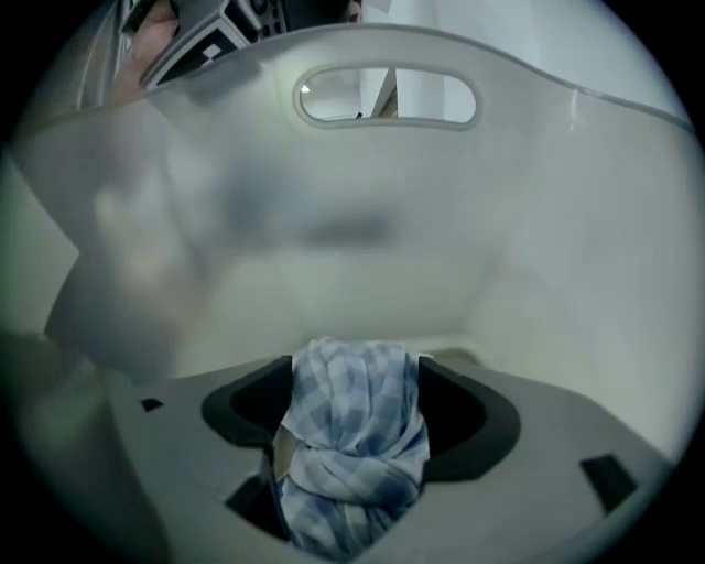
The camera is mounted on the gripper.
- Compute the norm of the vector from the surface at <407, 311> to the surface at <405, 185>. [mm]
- 248 mm
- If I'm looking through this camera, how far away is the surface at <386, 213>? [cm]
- 26.1 cm
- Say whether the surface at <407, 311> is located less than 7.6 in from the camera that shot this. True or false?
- false
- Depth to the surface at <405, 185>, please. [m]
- 0.236 m
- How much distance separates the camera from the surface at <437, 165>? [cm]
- 21.3 cm
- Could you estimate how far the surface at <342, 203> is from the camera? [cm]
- 25.8 cm
